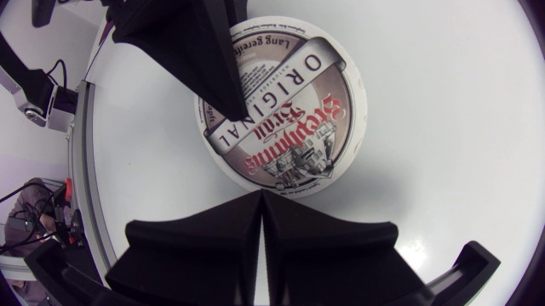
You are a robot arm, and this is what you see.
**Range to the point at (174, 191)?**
14.3 centimeters

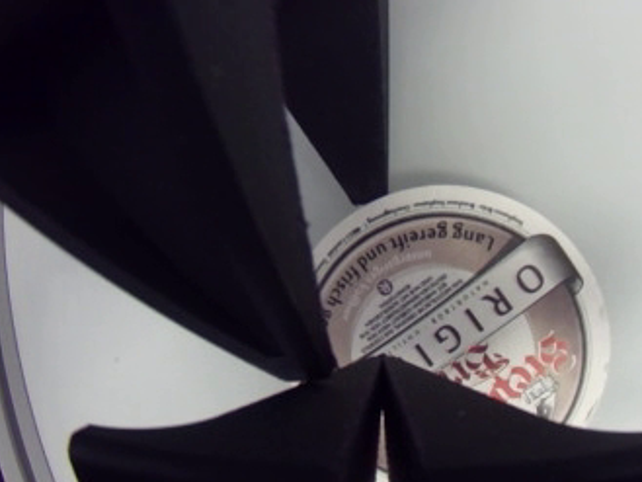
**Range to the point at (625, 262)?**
11.2 centimeters

